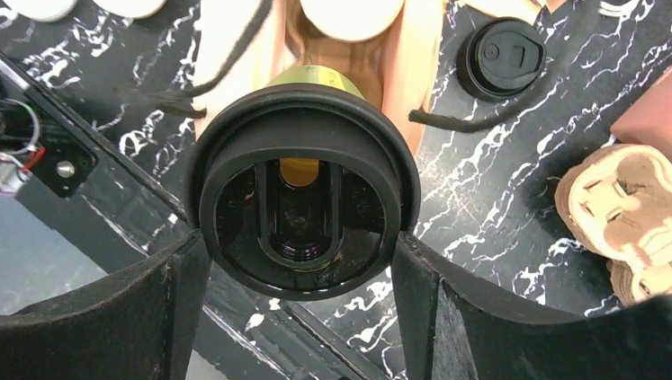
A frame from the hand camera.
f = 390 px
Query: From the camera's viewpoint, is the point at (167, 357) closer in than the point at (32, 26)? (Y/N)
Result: Y
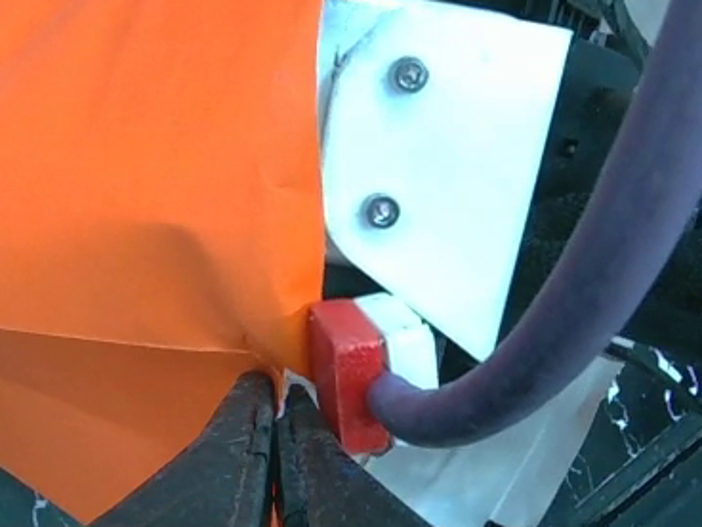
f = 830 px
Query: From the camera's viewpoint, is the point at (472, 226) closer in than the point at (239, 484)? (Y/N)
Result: N
